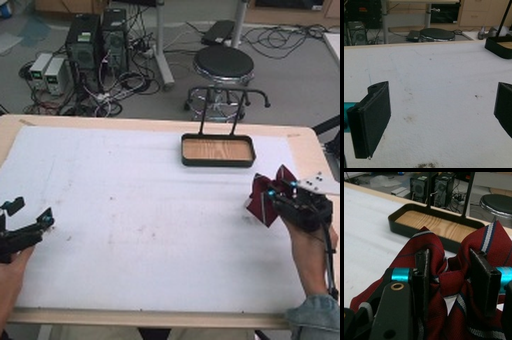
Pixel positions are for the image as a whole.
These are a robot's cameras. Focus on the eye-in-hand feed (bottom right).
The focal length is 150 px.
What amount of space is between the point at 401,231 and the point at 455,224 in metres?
0.128

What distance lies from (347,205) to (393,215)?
17.1 centimetres

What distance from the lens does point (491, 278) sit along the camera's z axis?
0.234 ft

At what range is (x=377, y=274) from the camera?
25.2cm

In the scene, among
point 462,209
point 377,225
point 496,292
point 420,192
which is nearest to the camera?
point 496,292

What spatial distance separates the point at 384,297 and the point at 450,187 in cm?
183.4

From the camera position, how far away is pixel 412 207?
38.6 cm

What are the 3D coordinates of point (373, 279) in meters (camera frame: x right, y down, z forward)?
(-0.087, 0.037, 0.245)

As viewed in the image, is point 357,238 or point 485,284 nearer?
point 485,284

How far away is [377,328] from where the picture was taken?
0.047 metres

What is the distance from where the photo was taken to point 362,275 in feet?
0.817

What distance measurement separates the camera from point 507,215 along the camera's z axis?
959 mm

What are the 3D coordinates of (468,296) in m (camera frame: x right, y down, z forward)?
(0.026, 0.026, 0.095)

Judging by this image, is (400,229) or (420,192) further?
(420,192)

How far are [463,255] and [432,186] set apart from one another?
1.687m

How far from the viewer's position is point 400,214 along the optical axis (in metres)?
0.364

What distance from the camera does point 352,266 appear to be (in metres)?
0.263
